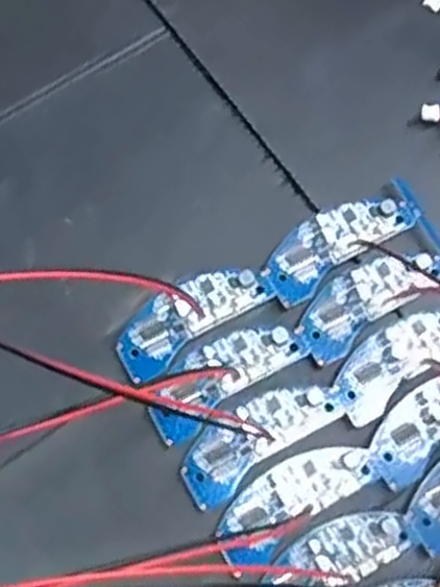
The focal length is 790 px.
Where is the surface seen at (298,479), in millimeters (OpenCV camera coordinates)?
(29, 68, 288)

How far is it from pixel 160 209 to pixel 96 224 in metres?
0.027

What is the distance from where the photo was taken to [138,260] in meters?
0.317

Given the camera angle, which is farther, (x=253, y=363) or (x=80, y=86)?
(x=80, y=86)

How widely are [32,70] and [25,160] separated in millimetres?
44

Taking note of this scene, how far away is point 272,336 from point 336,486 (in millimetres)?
60

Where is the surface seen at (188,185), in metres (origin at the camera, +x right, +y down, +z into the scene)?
(-0.013, -0.045, 0.330)

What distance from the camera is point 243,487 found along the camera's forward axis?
287 millimetres

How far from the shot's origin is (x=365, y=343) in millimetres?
307

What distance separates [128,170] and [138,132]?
1.8cm

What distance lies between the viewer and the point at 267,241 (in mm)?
320

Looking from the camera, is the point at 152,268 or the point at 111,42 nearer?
the point at 152,268

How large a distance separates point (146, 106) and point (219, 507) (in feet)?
0.557

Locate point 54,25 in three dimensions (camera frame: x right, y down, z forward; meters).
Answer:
(-0.074, -0.119, 0.354)

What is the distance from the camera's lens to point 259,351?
0.993 feet

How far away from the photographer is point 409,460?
294mm

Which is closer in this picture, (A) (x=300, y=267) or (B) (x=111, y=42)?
(A) (x=300, y=267)

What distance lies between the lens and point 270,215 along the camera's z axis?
32.5cm

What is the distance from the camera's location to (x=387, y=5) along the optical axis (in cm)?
37.5

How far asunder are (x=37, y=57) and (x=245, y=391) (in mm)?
174

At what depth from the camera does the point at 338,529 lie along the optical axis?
0.933 ft
